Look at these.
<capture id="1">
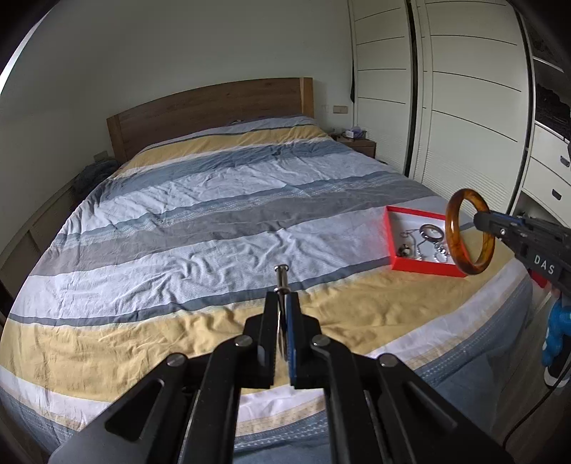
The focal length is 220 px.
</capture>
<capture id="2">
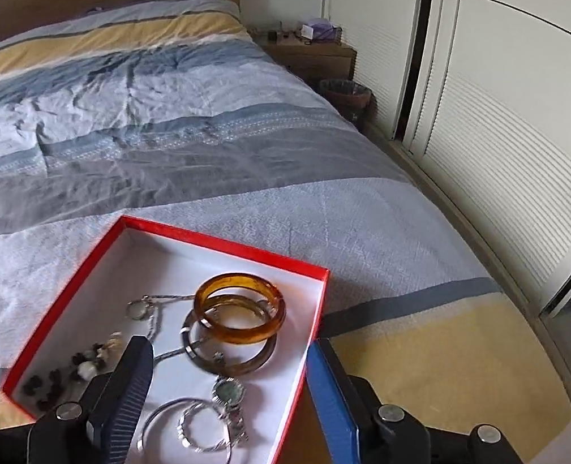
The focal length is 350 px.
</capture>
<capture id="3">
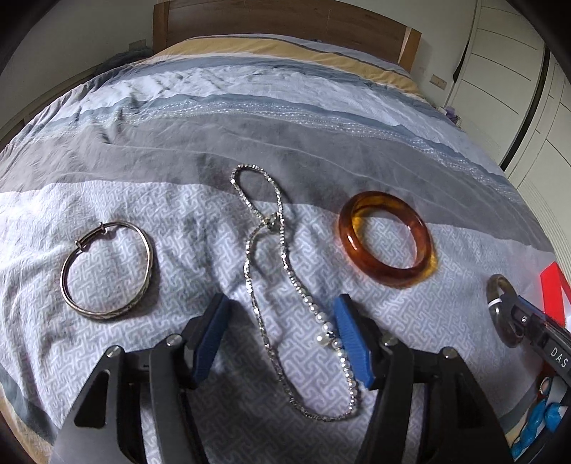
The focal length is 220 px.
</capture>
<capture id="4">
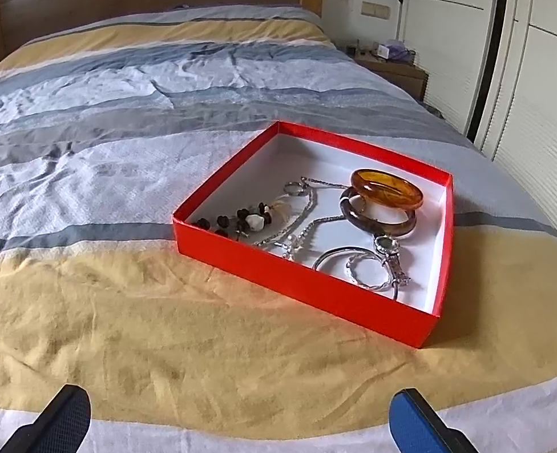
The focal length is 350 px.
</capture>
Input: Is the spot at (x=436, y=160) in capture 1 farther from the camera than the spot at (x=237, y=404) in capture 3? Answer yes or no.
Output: Yes
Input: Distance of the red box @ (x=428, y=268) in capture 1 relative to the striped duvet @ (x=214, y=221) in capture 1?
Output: 558mm
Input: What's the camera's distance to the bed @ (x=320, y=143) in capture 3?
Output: 209mm
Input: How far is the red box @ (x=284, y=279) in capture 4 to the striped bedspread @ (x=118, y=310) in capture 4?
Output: 119mm
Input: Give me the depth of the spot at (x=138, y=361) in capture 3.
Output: 60mm
